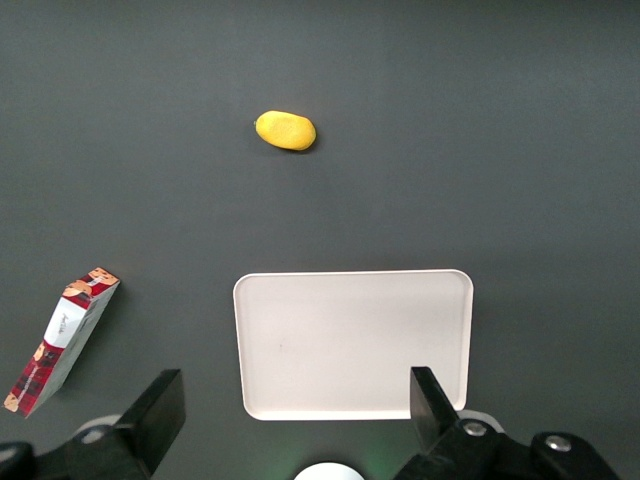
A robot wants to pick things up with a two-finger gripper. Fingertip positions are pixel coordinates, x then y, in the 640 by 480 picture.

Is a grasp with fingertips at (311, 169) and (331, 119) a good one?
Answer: No

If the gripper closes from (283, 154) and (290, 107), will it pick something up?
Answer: Yes

